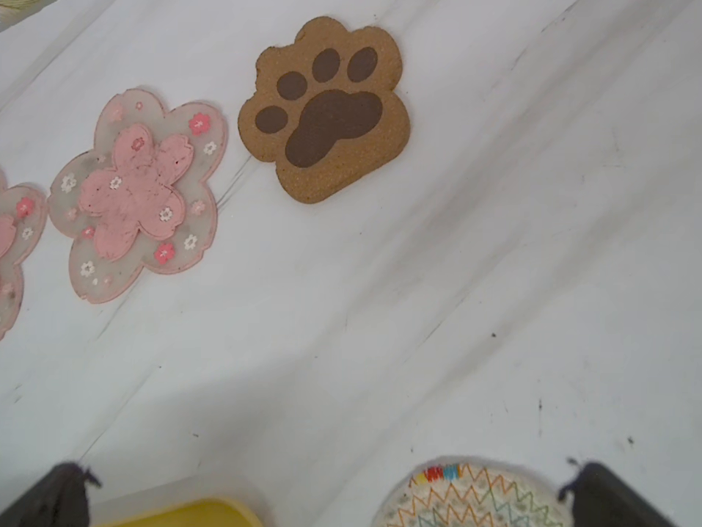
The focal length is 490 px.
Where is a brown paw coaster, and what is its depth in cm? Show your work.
Position in the image: (324, 120)
Edge pixels: (249, 151), (401, 60)
Apparent span = √((401 - 249)² + (151 - 60)²) = 177 px
Physical span ≈ 11.4 cm
Depth = focal length · physical span / apparent span = 490 · 11.4 / 177 = 31.6 cm
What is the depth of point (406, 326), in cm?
26.6
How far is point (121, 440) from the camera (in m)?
0.30
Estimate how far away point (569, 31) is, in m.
0.29
